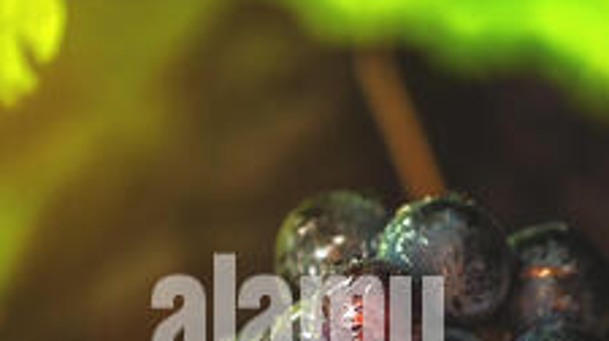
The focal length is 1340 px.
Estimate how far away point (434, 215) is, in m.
0.15
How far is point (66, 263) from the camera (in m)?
0.22
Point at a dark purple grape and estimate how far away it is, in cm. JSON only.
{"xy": [453, 253], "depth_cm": 14.5}
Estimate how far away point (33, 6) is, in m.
0.18
